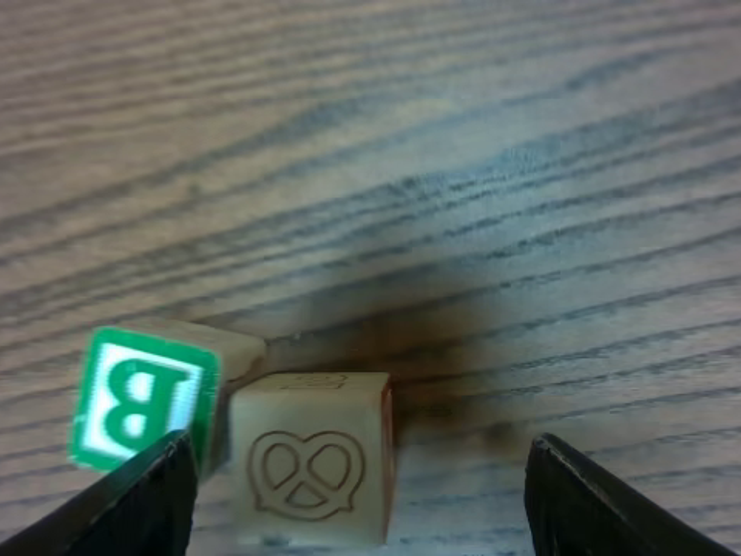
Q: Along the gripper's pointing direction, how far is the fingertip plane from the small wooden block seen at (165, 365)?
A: 1.3 centimetres ahead.
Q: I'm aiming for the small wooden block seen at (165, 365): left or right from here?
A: Left, no doubt.
